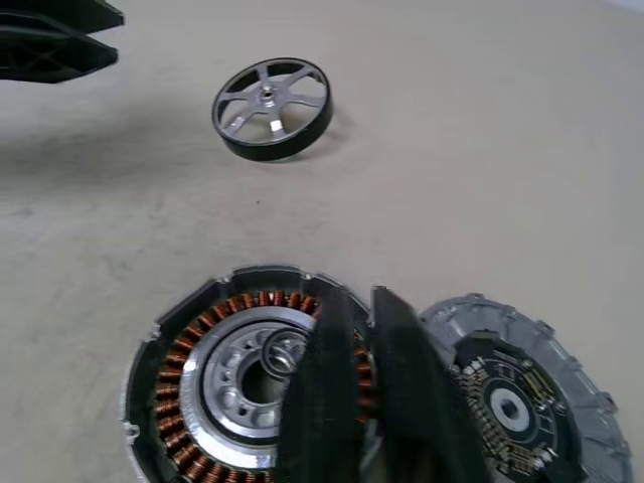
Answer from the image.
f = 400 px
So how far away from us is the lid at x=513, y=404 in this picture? Close to 13.3 centimetres.
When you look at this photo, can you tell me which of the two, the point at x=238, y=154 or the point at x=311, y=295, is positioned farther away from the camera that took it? The point at x=238, y=154 lies farther out.
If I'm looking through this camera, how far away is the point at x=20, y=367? The point at x=20, y=367 sits about 14.8 centimetres away.
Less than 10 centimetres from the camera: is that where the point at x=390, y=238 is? Nope.
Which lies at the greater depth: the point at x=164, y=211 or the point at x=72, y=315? Farther: the point at x=164, y=211
